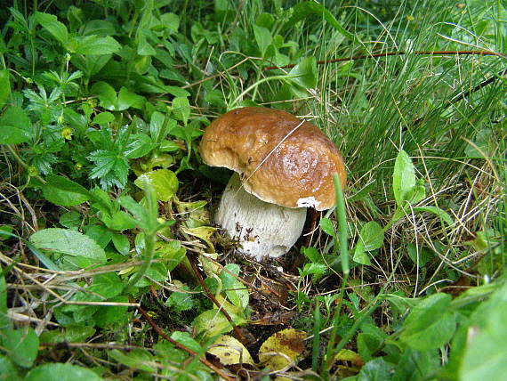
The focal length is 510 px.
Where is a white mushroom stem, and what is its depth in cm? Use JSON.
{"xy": [258, 222], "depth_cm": 35.5}
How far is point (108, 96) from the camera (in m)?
0.350
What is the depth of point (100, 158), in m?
0.295
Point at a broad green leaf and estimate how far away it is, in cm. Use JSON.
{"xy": [69, 245], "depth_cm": 26.8}
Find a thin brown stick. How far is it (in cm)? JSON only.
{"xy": [218, 303], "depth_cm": 28.7}
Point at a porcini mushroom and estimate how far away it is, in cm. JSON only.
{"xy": [269, 176], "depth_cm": 31.2}
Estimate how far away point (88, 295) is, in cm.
24.9
